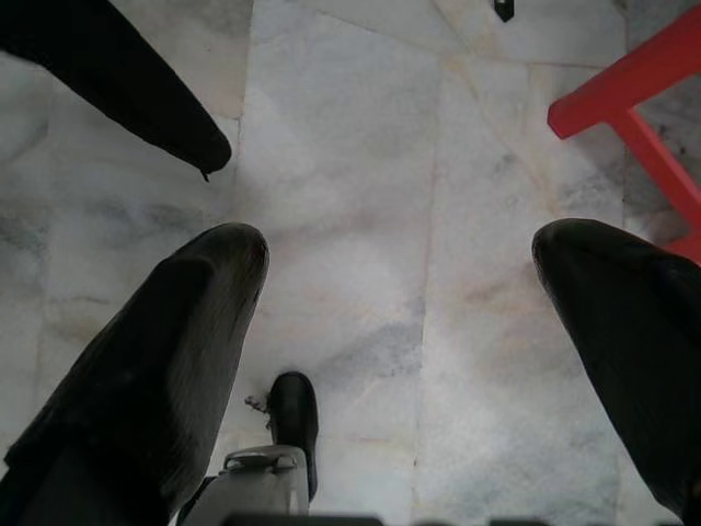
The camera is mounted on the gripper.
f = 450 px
Estimate how far from the lens point (225, 33) is.
Answer:
734 millimetres
Give the depth of point (376, 60) relative to the camera.
Answer:
733 millimetres
Where along the depth axis is point (448, 60), counting from the camera?
Answer:
737 millimetres
What depth does the camera see point (348, 18) at?
Answer:
740 millimetres
Work out how far point (448, 60) is from point (484, 455).
Answer:
639 millimetres
distance from camera to point (484, 455)?
Answer:
677 millimetres
If I drew a straight line from point (356, 150) to point (225, 33), how long would it be?
Answer:
297 millimetres
